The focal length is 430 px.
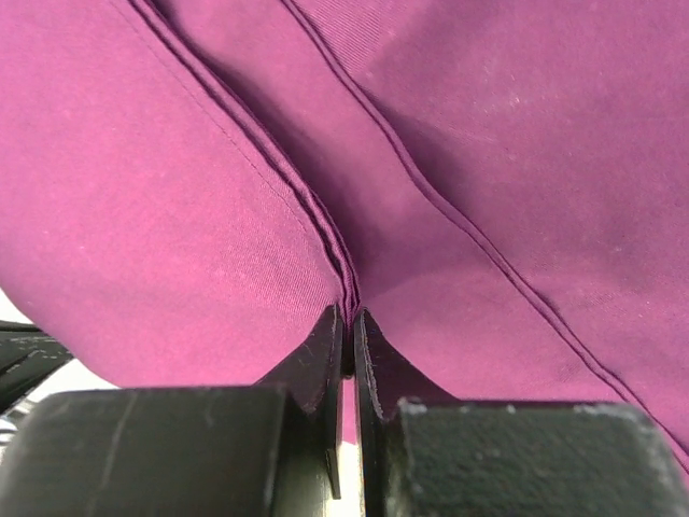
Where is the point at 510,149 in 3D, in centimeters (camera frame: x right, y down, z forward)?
(5.0, -3.7, 13.3)

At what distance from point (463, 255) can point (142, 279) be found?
0.475ft

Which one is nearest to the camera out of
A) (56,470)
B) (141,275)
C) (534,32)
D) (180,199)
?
(56,470)

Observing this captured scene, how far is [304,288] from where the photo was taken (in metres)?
0.17

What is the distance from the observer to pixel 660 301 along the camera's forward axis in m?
0.15

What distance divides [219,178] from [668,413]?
8.06 inches

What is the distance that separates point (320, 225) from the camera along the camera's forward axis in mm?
155

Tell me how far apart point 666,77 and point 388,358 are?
0.337ft

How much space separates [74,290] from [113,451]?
0.23m

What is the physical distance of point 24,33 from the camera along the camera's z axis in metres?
0.15

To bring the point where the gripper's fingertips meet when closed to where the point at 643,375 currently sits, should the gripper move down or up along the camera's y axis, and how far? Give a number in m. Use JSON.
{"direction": "down", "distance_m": 0.026}

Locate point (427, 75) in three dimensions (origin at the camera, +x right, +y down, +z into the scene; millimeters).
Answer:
(23, -58, 129)

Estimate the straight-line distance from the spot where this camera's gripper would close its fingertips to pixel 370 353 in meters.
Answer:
0.05

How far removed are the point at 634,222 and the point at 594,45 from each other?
0.06 meters

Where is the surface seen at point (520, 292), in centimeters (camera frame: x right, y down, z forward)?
(6.3, 1.0, 15.9)

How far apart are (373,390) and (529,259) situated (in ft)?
0.33

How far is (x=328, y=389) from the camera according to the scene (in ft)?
0.26

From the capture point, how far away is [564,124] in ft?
0.41

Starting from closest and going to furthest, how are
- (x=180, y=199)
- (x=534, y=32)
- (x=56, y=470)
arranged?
(x=56, y=470)
(x=534, y=32)
(x=180, y=199)

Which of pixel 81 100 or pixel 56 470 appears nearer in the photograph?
pixel 56 470

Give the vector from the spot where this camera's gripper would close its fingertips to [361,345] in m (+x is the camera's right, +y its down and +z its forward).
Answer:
(0.003, 0.002, -0.044)

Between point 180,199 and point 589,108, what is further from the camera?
point 180,199

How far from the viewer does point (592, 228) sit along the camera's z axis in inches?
5.49

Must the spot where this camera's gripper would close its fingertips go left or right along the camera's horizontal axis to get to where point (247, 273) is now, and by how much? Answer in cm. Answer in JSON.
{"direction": "left", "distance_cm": 4.2}

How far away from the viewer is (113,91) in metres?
0.15

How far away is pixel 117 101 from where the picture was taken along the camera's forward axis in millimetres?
153

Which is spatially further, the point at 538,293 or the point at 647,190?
the point at 538,293
